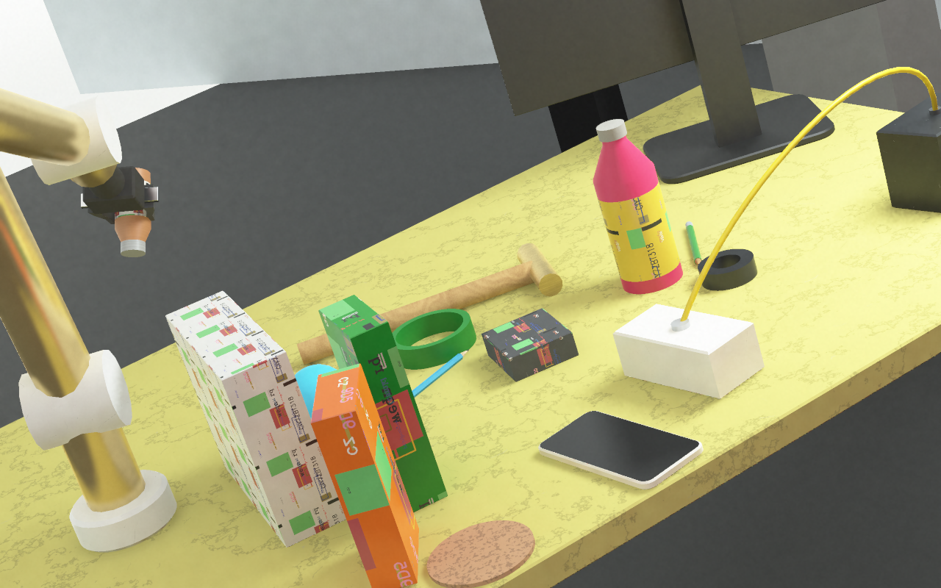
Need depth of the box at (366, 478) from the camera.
Approximately 1.44 meters.
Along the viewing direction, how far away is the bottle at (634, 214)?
1.84 meters, roughly.
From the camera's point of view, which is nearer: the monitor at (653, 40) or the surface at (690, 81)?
The monitor at (653, 40) sits closer.
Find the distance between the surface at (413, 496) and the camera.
Roughly 1.59 meters from the viewpoint.
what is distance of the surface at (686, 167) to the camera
The depth is 2.16 meters.
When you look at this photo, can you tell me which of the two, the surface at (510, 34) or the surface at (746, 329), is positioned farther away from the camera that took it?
My answer is the surface at (510, 34).
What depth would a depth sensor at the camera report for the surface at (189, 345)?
Around 1.64 meters.
